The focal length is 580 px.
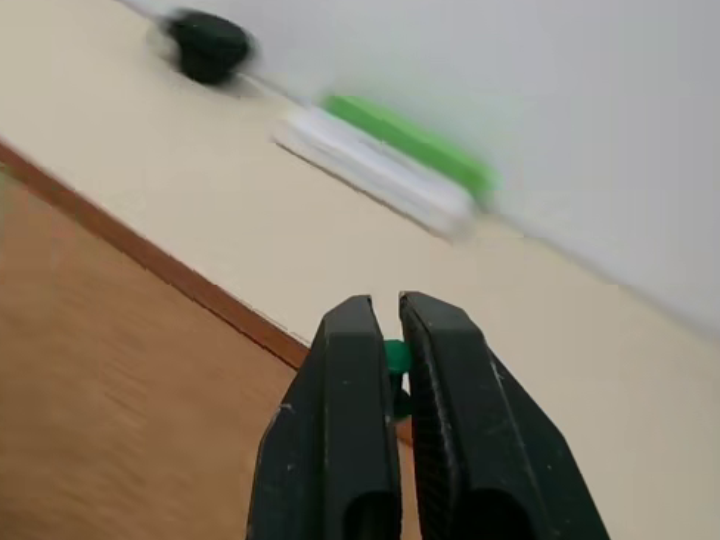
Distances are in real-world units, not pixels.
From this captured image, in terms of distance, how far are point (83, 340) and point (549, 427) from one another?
7.97 inches

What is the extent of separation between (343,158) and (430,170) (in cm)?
11.0

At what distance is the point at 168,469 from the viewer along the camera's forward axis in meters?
0.195

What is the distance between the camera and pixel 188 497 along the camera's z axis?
189 mm

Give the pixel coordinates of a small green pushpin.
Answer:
(394, 357)

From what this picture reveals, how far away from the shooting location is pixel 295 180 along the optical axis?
0.486 meters

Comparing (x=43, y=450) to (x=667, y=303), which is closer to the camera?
(x=43, y=450)

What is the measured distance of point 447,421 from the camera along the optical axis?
0.068m

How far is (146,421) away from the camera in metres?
0.207

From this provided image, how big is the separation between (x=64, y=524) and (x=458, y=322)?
14.4 cm

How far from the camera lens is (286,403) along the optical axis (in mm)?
73

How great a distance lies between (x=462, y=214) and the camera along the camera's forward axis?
0.526 m

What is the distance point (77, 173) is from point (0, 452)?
21.3cm

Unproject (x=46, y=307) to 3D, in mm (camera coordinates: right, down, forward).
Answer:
(-127, 15, 228)

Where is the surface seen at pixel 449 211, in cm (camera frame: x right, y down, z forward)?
(7.9, -5.2, 52.0)

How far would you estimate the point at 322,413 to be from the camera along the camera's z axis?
67mm

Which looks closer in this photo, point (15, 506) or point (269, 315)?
point (15, 506)

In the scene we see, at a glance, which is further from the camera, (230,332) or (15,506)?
(230,332)
